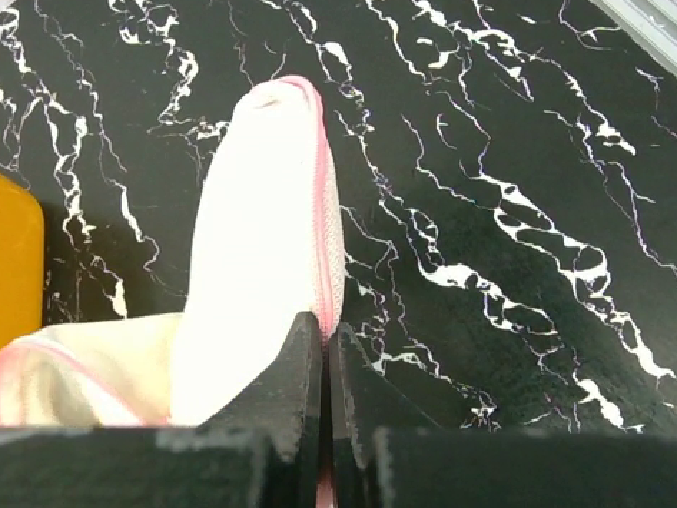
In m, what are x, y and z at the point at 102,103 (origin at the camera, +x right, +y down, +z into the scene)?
(-0.199, -0.127, 0.470)

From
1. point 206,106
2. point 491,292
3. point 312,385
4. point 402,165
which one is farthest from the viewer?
point 206,106

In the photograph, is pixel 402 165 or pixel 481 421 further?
pixel 402 165

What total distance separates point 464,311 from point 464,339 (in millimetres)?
17

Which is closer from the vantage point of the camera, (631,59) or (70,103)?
(631,59)

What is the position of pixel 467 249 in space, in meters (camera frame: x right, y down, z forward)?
(0.079, -0.002, 0.346)

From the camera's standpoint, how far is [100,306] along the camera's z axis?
1.359 feet

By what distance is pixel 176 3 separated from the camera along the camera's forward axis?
47.7 cm

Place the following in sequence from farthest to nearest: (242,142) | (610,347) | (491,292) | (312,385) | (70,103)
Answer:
(70,103) → (491,292) → (610,347) → (242,142) → (312,385)

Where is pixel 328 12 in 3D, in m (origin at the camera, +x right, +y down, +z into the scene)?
(-0.008, -0.184, 0.427)

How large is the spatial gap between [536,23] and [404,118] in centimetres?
10.6

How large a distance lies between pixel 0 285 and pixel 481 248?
0.323 m

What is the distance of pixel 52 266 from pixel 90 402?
220 mm

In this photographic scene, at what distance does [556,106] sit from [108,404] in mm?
309

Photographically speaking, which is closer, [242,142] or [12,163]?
[242,142]

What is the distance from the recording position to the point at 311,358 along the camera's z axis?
4.38 inches

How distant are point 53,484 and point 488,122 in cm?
36.5

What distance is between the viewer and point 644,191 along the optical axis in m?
0.325

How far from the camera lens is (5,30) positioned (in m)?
0.534

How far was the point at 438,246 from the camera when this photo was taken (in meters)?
0.352

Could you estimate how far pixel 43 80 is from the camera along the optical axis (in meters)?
0.499

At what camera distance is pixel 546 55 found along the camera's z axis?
36.6 cm

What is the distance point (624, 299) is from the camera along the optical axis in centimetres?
31.2
